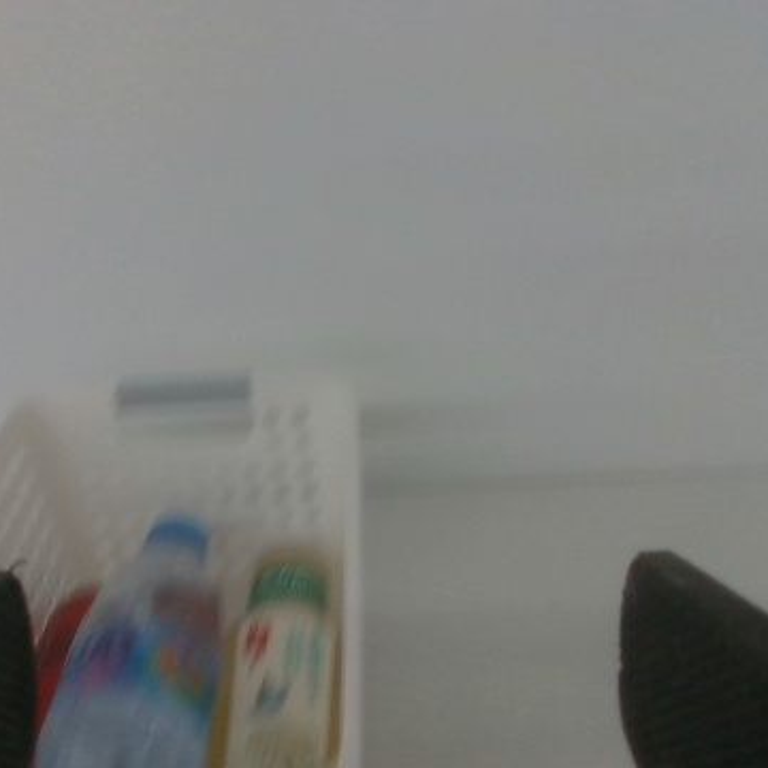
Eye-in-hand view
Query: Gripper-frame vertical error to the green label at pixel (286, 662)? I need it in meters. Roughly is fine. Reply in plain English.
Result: In gripper coordinates, the vertical delta from the gripper's pointing axis to the green label at pixel (286, 662) is 0.20 meters down.
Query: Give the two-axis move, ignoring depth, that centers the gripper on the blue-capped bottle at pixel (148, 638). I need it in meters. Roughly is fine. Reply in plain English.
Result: Before approaching the blue-capped bottle at pixel (148, 638), the arm must first move 0.07 meters to the left and 0.19 meters down.
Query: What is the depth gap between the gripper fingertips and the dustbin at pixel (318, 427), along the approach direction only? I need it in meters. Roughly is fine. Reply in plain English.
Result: The dustbin at pixel (318, 427) lies ahead of the gripper tips, along the gripper axis, by 0.37 meters.
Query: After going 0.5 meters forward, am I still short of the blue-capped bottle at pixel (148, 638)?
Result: Nope
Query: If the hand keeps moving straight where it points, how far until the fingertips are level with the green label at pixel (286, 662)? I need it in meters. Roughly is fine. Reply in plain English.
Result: Looking down the gripper's axis, the fingertips are behind the green label at pixel (286, 662) by 0.27 meters.
